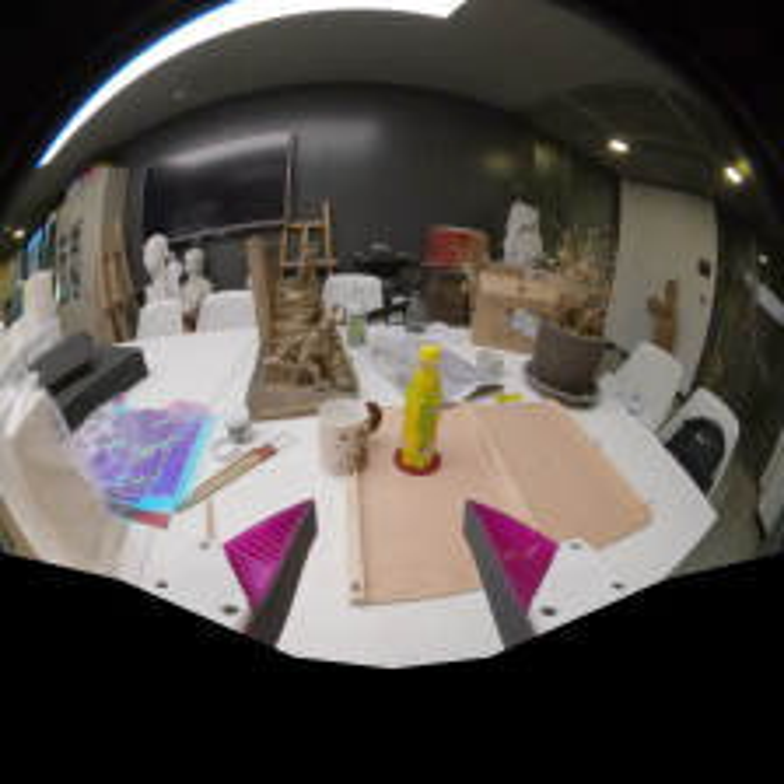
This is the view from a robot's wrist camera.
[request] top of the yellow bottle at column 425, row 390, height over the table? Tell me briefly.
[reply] It reaches 8.8 inches.
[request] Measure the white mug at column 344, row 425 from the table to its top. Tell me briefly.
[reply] It stands 4.4 inches high.
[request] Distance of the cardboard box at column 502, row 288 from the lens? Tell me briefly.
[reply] Roughly 40.3 inches from the viewpoint.
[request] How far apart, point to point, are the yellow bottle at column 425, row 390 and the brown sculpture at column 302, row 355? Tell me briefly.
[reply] ~13.8 inches
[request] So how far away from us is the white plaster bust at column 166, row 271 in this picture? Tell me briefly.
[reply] About 74.5 inches.
